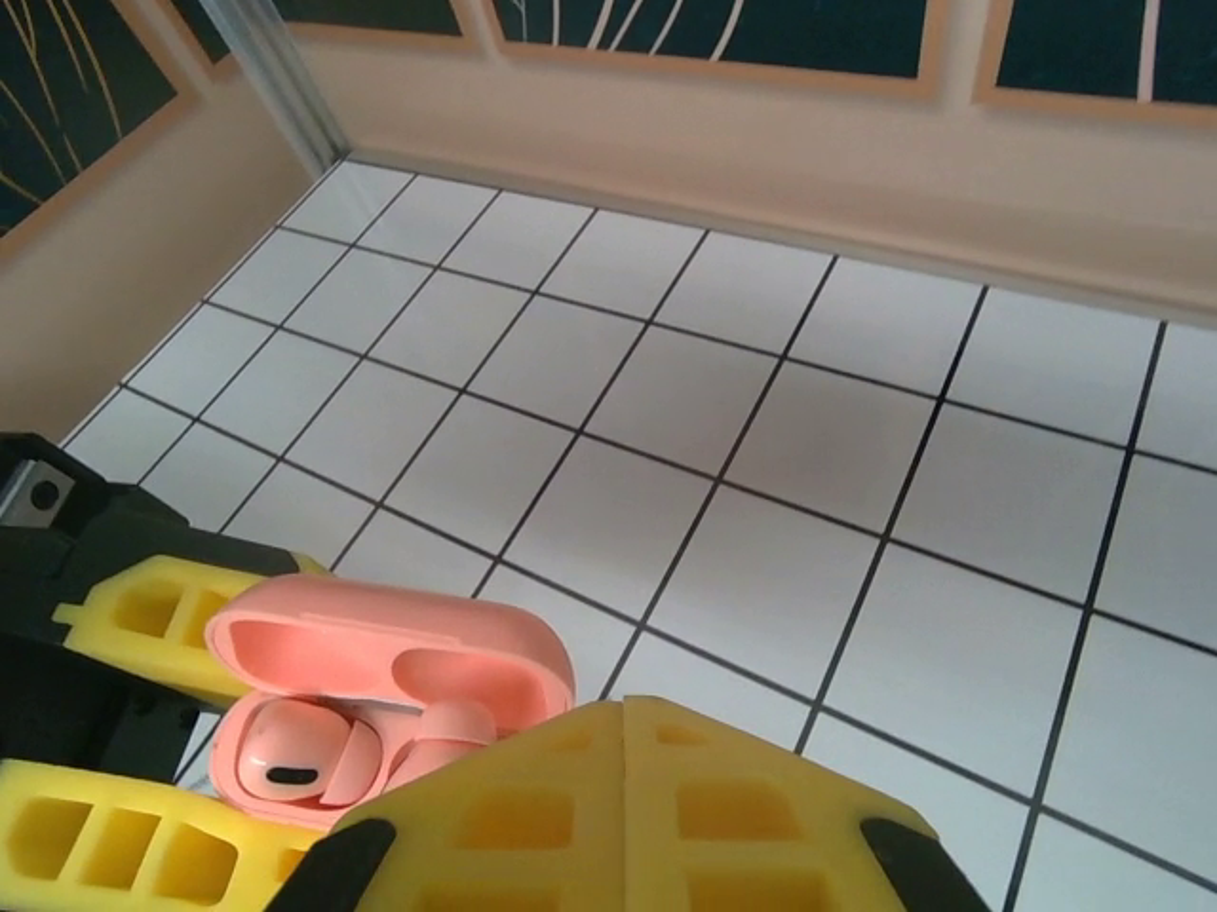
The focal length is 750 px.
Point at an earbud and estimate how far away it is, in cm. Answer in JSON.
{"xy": [301, 749], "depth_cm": 11.9}
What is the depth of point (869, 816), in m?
0.063
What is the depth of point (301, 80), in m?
0.723
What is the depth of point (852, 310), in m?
0.498
